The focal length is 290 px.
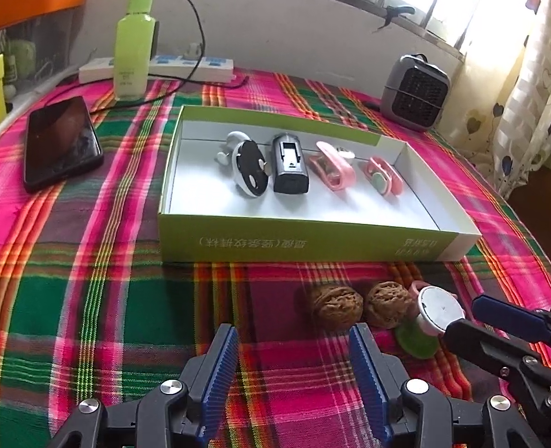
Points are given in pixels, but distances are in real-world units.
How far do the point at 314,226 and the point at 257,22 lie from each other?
1.867 ft

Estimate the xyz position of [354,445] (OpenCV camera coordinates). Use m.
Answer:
(0.036, 0.103, 0.103)

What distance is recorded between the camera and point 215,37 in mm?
519

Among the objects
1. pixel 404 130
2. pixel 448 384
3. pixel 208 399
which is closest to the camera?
pixel 208 399

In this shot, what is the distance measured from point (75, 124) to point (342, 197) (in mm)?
269

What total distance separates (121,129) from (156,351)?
23.1cm

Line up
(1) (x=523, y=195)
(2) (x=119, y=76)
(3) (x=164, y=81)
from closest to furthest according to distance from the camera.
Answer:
1. (2) (x=119, y=76)
2. (3) (x=164, y=81)
3. (1) (x=523, y=195)

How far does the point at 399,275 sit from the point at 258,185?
121 millimetres

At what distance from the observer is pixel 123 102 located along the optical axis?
0.31 metres

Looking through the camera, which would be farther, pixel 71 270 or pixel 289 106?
pixel 289 106

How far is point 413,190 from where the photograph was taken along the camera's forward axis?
0.29 meters

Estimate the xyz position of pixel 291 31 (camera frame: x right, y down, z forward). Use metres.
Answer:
(0.028, -0.429, 0.540)

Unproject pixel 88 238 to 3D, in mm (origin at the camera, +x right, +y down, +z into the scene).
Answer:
(-118, 5, 156)

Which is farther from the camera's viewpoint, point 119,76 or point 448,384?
point 119,76

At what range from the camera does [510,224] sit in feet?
1.08

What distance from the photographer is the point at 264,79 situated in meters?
0.48

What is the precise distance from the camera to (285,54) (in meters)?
0.58

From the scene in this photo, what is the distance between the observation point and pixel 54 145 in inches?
7.90

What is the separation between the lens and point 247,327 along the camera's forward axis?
0.14 metres

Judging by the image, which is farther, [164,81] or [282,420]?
[164,81]

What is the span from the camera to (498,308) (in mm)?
135

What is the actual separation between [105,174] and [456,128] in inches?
32.53

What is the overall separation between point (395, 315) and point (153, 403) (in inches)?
4.98
